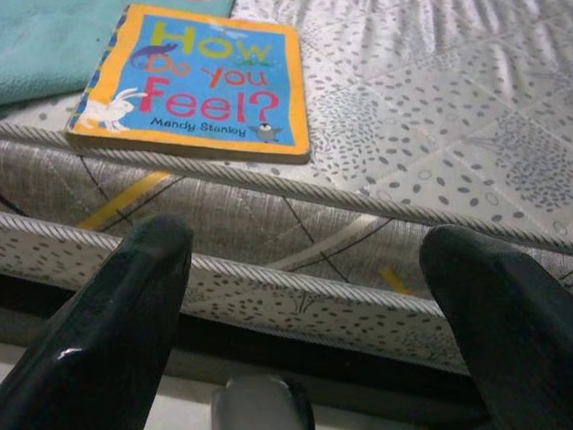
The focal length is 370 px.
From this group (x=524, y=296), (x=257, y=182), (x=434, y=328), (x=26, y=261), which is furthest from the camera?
(x=26, y=261)

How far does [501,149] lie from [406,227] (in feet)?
0.41

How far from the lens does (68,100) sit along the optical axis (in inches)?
11.73

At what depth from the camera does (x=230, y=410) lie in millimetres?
266

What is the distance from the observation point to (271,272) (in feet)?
0.94

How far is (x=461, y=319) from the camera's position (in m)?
0.09

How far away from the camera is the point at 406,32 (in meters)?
0.41

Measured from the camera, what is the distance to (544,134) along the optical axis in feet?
1.07

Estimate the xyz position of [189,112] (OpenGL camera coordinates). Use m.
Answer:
(-0.075, 0.079, -0.286)

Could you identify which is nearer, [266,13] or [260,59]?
[260,59]

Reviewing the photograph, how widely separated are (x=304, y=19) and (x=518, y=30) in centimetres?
26.0

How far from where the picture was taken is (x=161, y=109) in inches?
11.13

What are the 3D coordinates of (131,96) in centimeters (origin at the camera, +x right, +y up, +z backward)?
(-12.1, 9.3, -28.7)

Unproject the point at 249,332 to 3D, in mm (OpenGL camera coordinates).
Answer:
(-42, -129, -406)

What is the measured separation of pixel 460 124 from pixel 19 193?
0.37 m

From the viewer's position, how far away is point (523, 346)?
0.07 m

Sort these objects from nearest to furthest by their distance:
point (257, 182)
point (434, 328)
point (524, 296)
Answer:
1. point (524, 296)
2. point (257, 182)
3. point (434, 328)

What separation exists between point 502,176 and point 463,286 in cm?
24.8

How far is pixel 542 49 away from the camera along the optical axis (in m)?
0.42

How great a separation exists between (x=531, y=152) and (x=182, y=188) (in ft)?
0.94

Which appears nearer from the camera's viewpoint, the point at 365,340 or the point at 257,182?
the point at 257,182

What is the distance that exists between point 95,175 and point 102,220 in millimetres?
37

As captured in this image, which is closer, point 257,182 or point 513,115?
point 257,182
